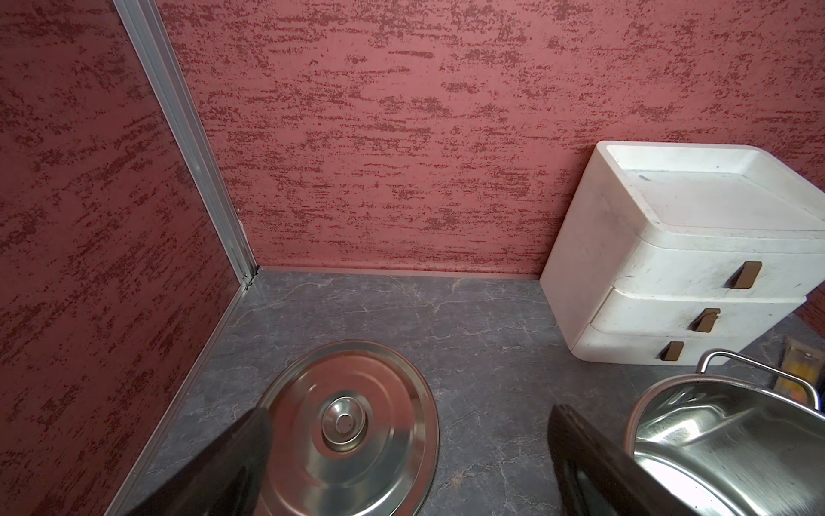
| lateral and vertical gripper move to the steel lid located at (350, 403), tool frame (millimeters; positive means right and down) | [-84, 276] |
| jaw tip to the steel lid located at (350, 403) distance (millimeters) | 362 |
